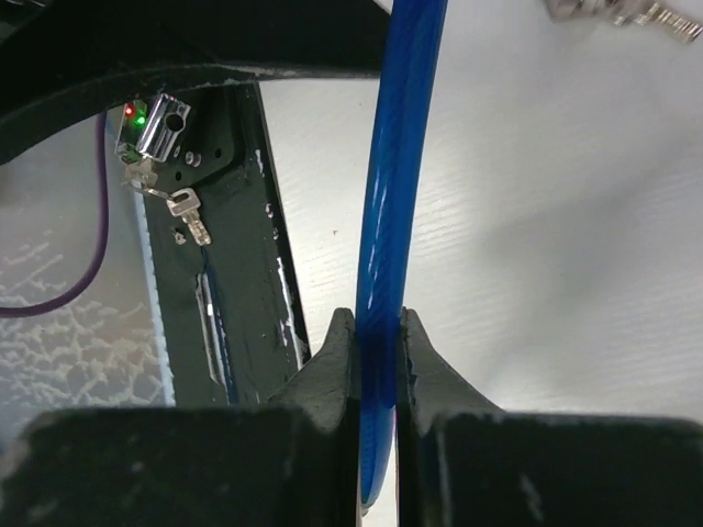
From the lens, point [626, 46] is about 18.1 cm away.
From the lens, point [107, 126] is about 38.9 cm away.
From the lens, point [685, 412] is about 16.8 cm away.
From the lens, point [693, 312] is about 16.7 cm away.
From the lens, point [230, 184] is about 30.8 cm away.
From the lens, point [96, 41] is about 11.4 cm away.
